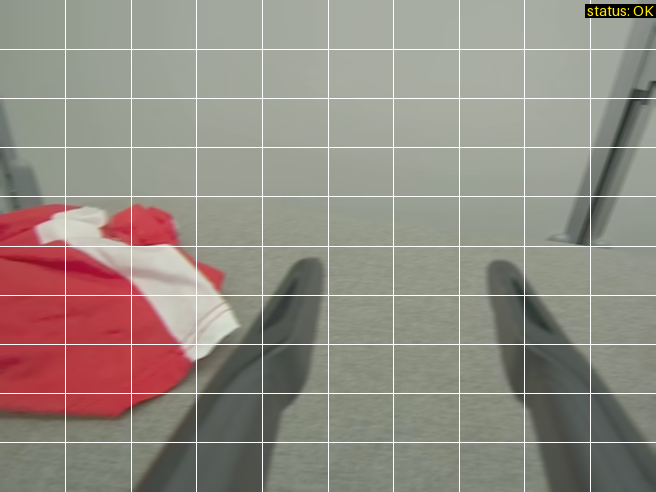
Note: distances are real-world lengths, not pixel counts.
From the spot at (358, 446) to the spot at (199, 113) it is 26.2in.
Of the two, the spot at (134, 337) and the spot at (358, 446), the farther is the spot at (134, 337).
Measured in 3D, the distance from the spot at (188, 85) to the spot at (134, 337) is 22.8in.
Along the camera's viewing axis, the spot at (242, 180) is 31.4in out.
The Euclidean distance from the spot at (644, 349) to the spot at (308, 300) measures 10.8in.
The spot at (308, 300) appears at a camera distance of 3.6in.
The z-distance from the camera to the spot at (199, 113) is 29.8in.
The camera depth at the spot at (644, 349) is 10.1in.
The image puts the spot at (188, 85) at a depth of 29.1in.
